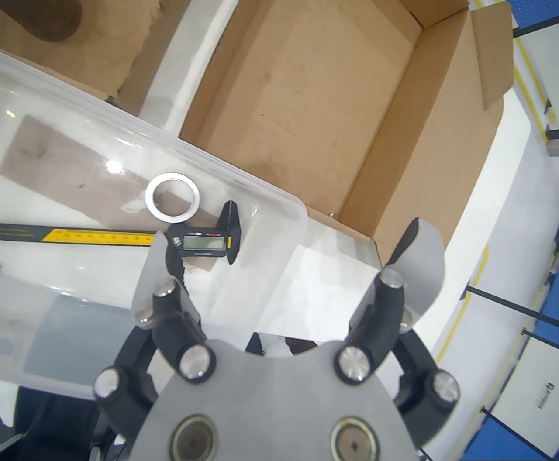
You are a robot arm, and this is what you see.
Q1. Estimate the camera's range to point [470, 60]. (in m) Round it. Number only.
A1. 0.25

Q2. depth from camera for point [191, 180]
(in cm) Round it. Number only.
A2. 21

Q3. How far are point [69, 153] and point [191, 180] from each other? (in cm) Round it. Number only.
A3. 11

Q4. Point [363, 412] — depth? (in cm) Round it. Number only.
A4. 5

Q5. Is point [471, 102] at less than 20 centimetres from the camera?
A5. No.

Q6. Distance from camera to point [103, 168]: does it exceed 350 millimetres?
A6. No.

